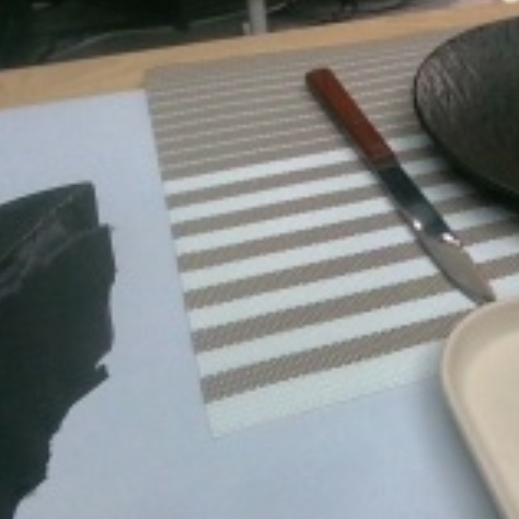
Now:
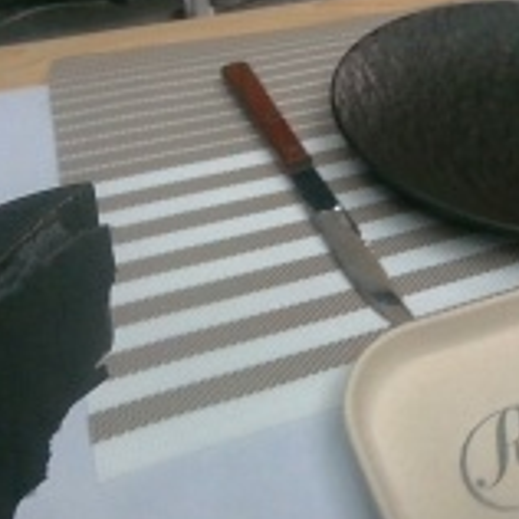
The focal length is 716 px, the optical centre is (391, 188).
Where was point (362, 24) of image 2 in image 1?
[437, 35]
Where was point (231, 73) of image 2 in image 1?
[315, 79]
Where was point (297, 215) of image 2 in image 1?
[384, 206]
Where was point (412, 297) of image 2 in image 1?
[497, 281]
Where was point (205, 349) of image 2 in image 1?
[305, 323]
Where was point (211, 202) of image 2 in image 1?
[303, 193]
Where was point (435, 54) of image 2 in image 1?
[508, 62]
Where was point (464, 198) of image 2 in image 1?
out of view
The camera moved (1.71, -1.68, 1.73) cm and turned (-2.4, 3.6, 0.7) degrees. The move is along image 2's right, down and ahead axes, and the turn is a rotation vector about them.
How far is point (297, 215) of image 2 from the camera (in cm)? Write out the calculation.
In image 1: (384, 206)
Lens distortion: small
With the camera's turn undone = (384, 206) rotated by (2.4, -3.6, -0.7) degrees = (339, 176)
Parallax in x = 339 - 297 = 42 px
Pixels from centre = 339 - 391 = -52 px
Depth = (focal length * move right - pixels from centre * move ahead) / parallax = (716 * 1.71 - (-52) * 1.73) / 42 = (1224.36 - (-89.96)) / 42 = 1314.32 / 42 = 31.3 cm
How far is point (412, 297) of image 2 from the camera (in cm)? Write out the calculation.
In image 1: (497, 281)
Lens distortion: small
With the camera's turn undone = (497, 281) rotated by (2.4, -3.6, -0.7) degrees = (452, 249)
Parallax in y = 249 - 297 = -48 px
Pixels from centre = 249 - 188 = 61 px
Depth = (focal length * move down - pixels from centre * move ahead) / parallax = (716 * (-1.68) - 61 * 1.73) / (-48) = (-1202.88 - 105.53) / (-48) = -1308.41 / (-48) = 27.3 cm
